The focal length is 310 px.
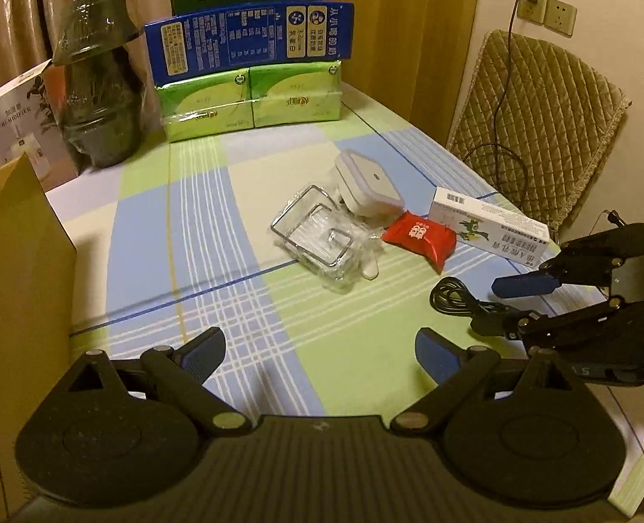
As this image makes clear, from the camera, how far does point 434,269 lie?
0.268 m

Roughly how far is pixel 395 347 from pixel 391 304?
37 mm

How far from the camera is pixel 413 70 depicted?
27.07 inches

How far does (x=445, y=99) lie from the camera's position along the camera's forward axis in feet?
2.664

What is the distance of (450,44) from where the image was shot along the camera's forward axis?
0.665 m

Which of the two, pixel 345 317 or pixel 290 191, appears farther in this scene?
pixel 290 191

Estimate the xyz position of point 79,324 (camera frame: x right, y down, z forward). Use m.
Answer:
(-0.214, 0.057, 0.212)

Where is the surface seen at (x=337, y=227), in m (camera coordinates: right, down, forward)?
(0.012, -0.027, 0.252)

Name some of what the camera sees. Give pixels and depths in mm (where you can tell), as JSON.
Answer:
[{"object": "cable", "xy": [457, 301]}, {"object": "blue carton", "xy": [248, 39], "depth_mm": 323}, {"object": "quilted chair", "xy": [537, 114], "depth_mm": 555}, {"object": "cardboard box", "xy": [25, 257]}]

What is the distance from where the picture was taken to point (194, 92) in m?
0.354

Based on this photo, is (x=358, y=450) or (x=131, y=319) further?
(x=131, y=319)

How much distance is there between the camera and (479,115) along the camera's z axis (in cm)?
70.6

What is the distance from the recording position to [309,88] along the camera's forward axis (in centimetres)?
39.5

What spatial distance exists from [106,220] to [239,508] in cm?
36.0

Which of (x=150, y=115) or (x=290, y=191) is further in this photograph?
(x=150, y=115)

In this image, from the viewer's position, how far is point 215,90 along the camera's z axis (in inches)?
14.22

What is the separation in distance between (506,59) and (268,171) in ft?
2.263

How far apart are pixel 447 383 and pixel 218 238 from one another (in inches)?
9.98
